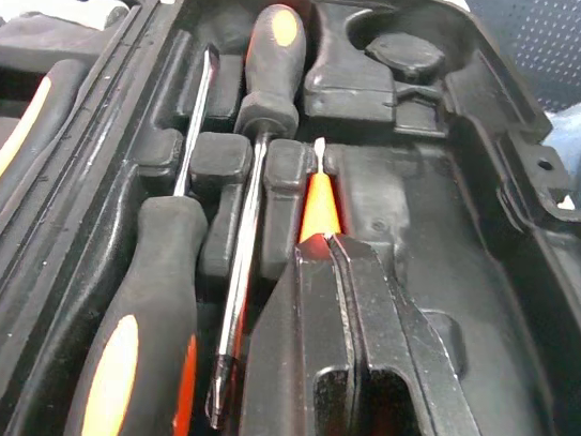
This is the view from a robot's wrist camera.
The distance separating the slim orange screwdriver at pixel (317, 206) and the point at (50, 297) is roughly 7 centimeters.
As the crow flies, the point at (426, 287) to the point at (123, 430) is 9 centimeters.
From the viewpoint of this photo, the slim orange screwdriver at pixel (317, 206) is 12 centimeters away.
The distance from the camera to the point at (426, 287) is 13 centimeters.
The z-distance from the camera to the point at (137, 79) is 15 centimeters.
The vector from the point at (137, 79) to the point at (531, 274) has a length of 14 centimeters.
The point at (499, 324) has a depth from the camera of 12 centimeters.
